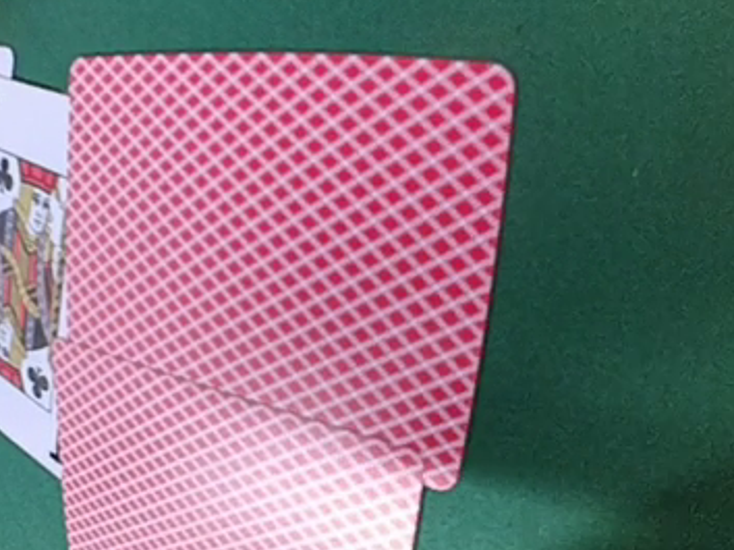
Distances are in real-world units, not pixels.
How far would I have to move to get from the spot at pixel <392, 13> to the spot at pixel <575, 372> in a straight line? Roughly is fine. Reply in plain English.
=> About 56 mm apart.
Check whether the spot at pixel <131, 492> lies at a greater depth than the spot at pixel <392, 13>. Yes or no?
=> yes
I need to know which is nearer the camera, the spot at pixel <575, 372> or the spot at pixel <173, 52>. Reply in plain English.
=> The spot at pixel <575, 372> is closer to the camera.
